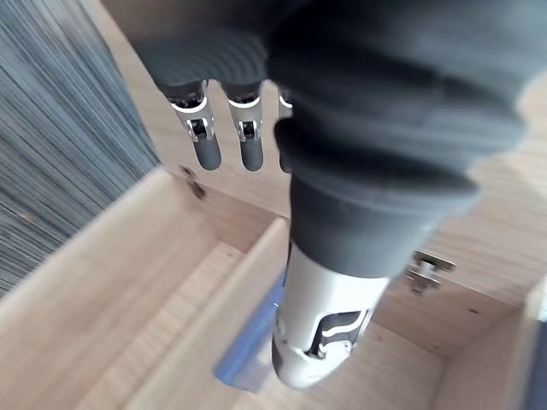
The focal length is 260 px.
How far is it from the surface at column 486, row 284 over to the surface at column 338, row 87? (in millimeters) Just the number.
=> 437
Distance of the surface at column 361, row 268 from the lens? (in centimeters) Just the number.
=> 6.1
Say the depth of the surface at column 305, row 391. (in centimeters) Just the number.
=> 59.2
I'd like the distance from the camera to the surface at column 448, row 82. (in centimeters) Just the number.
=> 3.6
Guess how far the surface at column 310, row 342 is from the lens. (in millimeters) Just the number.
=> 72
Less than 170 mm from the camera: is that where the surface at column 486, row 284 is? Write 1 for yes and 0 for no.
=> 0
